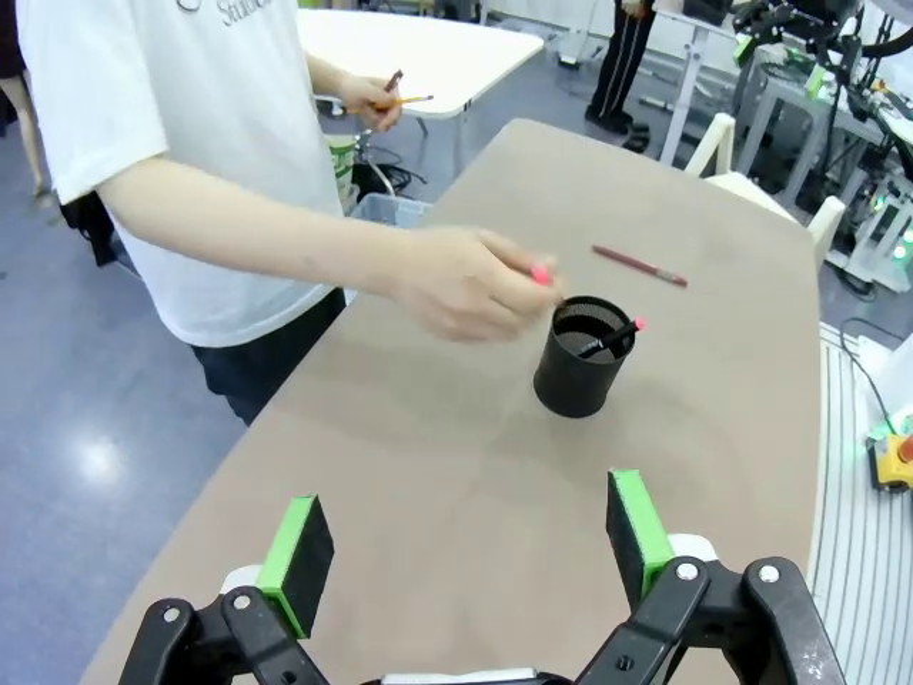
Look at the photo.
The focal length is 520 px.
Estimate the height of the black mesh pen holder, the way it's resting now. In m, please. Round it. I'd say 0.10 metres.
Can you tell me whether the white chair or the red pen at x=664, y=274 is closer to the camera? The red pen.
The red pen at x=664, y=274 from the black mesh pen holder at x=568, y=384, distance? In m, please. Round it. About 0.28 metres, straight-line.
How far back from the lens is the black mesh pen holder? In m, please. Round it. The black mesh pen holder sits about 0.50 metres away.
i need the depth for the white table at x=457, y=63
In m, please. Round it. Roughly 1.08 metres from the viewpoint.
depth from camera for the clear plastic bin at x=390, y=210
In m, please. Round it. 1.96 metres.
